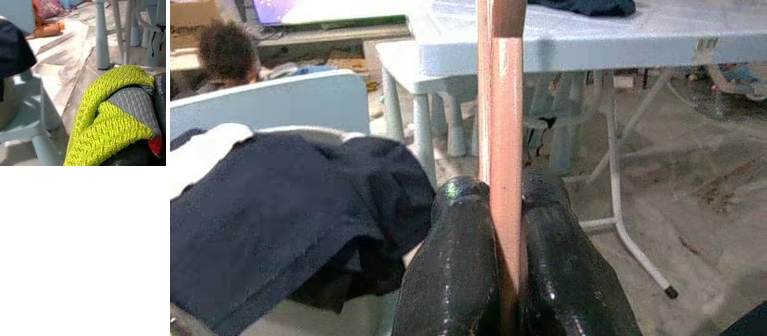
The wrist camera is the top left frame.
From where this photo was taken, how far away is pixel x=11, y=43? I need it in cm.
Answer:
61.5 centimetres
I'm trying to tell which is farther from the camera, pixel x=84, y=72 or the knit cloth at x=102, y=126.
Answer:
Pixel x=84, y=72
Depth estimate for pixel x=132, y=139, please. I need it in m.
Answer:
0.058 metres
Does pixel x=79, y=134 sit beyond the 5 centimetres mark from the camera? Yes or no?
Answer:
Yes
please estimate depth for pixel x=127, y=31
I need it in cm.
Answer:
103.9 centimetres
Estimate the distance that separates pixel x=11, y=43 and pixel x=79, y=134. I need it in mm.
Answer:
582 millimetres
